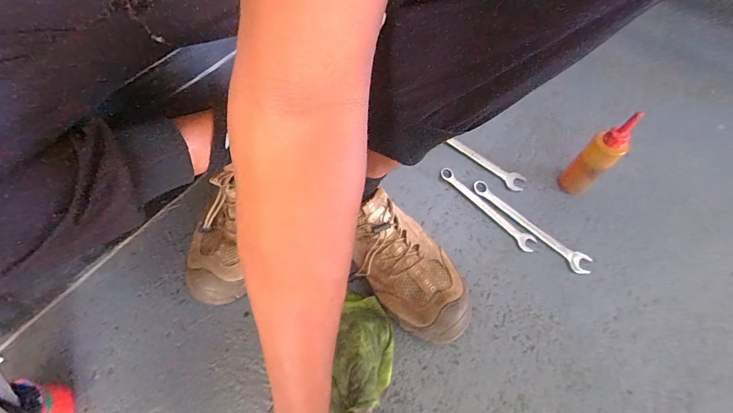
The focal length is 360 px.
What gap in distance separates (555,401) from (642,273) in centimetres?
24.6

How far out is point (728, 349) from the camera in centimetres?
48.1

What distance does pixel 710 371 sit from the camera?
0.46 metres

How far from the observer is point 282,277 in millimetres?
241

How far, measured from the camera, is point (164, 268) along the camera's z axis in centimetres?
48.8

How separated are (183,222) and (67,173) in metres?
0.22

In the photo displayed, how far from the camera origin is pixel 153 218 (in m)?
0.52

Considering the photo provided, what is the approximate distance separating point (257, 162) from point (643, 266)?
584mm

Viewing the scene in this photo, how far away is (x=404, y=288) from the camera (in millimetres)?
427

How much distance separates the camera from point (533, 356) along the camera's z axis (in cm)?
45.6

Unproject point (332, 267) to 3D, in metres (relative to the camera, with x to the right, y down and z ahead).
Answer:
(-0.023, 0.041, 0.244)

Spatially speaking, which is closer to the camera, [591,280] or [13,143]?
[13,143]

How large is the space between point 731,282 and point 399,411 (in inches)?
21.57

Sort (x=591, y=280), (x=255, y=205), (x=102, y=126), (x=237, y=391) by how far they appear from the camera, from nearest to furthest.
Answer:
(x=255, y=205), (x=102, y=126), (x=237, y=391), (x=591, y=280)

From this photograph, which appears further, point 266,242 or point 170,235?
point 170,235

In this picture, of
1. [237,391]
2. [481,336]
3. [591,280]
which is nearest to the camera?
[237,391]

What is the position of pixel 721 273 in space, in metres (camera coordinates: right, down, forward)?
(0.549, 0.103, 0.555)

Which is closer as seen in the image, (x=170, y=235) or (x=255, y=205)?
(x=255, y=205)

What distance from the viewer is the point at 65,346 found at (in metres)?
0.43

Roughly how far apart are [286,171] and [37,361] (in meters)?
0.44

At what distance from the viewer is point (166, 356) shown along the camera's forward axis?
43.6 cm

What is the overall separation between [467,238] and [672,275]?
31.0 centimetres

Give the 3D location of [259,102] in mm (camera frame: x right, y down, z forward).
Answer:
(-62, -60, 207)
